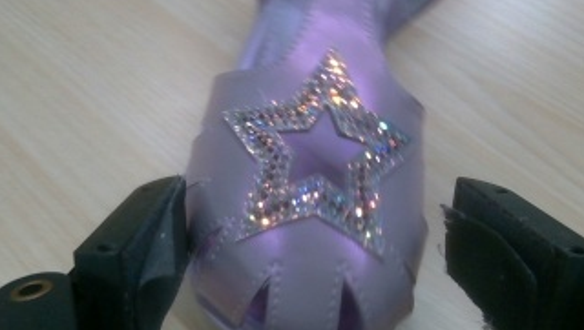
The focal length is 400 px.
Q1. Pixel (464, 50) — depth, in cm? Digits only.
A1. 17.8

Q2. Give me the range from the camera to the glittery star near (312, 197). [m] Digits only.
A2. 0.083

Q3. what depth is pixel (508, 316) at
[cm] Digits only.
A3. 7.6

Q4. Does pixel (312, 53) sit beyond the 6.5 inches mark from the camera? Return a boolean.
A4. False

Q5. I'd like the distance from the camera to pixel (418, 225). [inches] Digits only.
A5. 3.6

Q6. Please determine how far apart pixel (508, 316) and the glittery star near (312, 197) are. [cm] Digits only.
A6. 4.4

